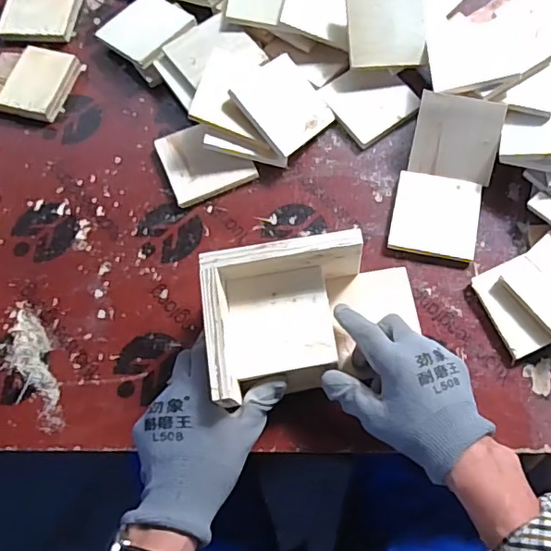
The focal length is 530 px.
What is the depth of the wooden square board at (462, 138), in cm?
57.0
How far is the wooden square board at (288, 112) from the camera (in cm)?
57.9
